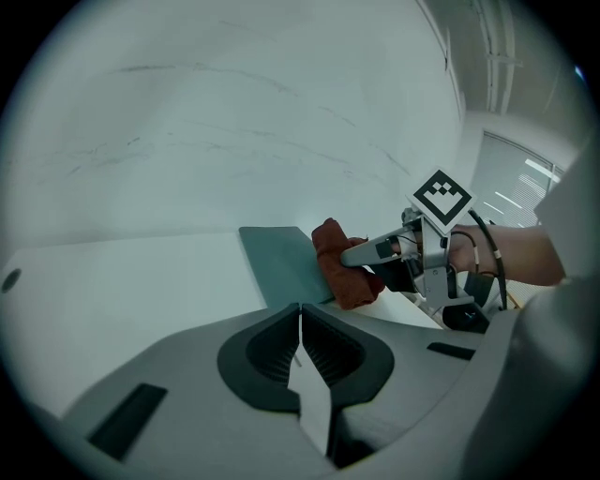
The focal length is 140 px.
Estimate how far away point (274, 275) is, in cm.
21.7
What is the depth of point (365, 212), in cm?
53.6
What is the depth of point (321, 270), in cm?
25.3
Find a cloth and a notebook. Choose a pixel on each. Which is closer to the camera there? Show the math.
Cloth: at (340, 271), depth: about 20.5 cm
Notebook: at (278, 264), depth: about 24.0 cm
Compare the depths: 20.5 < 24.0
Closer: cloth
